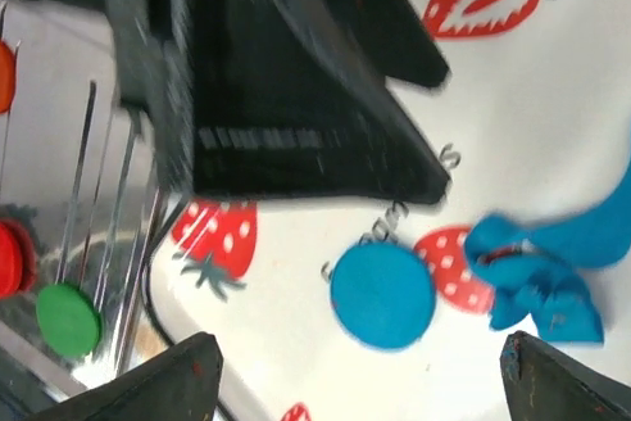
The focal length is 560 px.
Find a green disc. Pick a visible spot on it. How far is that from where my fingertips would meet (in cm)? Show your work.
Where the fingertips would meet: pixel (360, 343), depth ≈ 14.9 cm
Green disc: pixel (68, 320), depth ≈ 44.2 cm
Ahead = object depth - fingertip depth = 44.2 - 14.9 = 29.3 cm
Right of the fingertips ≈ -23.5 cm
Down from the fingertips ≈ 1.8 cm
Straight-line distance = sqrt(ahead^2 + right^2 + down^2) = sqrt(29.3^2 + (-23.5)^2 + 1.8^2) = 37.6 cm
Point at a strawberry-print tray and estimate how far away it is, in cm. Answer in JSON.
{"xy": [590, 44], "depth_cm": 24.7}
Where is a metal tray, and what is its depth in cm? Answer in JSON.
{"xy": [42, 166], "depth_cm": 43.0}
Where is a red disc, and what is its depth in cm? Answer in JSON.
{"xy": [0, 271], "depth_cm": 46.4}
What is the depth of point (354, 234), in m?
0.318
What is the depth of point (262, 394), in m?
0.372
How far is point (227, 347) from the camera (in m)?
0.377
